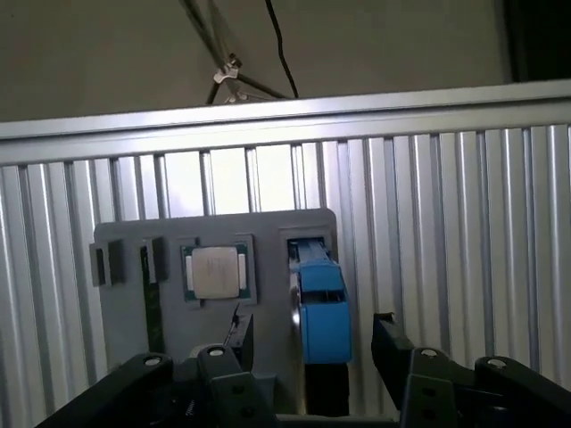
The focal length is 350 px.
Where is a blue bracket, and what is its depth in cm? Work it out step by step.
Position in the image: (324, 307)
Endpoints: (300, 304), (346, 297)
Span in pixels = sqrt((346 - 300)^2 + (304 - 297)^2) = 47 px
Actual span: about 2.0 cm
Distance = focal length * actual span / span in pixels = 350 * 2.0 / 47 = 14.9 cm
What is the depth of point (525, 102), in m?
0.302
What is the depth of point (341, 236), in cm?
30.4
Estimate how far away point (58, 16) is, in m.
1.080
